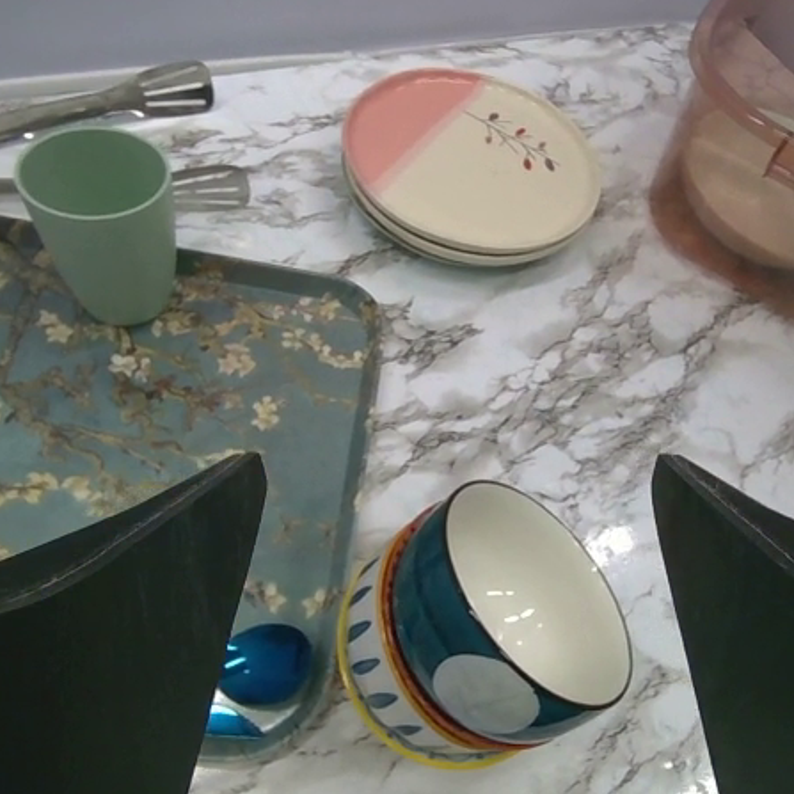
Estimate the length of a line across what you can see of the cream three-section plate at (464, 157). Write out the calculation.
Physical span ≈ 20.5 cm
Edges: (349, 116), (593, 210)
Apparent span = sqrt((593 - 349)^2 + (210 - 116)^2) = 261 px
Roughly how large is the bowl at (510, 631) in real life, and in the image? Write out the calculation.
Physical span ≈ 10.1 cm
Edges: (428, 518), (580, 724)
Apparent span = sqrt((580 - 428)^2 + (724 - 518)^2) = 256 px
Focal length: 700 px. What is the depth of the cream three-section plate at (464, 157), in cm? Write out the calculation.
Distance = focal length * physical span / apparent span = 700 * 20.5 / 261 = 55.0 cm
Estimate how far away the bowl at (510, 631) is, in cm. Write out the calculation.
Distance = focal length * physical span / apparent span = 700 * 10.1 / 256 = 27.6 cm
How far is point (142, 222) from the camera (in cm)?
38.4
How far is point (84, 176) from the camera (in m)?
0.410
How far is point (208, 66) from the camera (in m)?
0.613
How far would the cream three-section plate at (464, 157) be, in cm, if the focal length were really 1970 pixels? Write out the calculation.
Distance = focal length * physical span / apparent span = 1970 * 20.5 / 261 = 154.7 cm
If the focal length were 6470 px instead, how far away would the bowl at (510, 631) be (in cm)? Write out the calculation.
Distance = focal length * physical span / apparent span = 6470 * 10.1 / 256 = 255.3 cm
